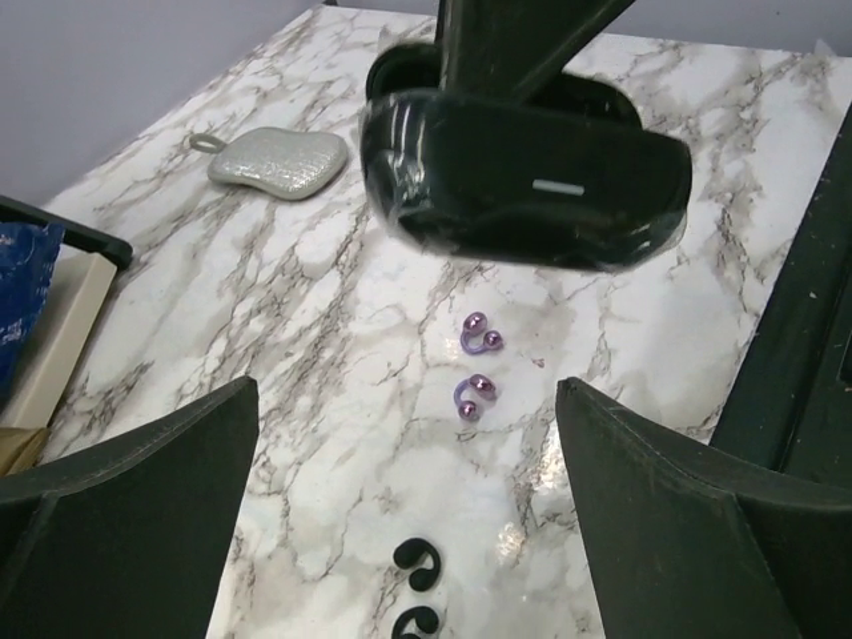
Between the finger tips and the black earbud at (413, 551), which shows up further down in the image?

the black earbud at (413, 551)

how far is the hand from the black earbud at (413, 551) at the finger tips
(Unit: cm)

about 16.7 cm

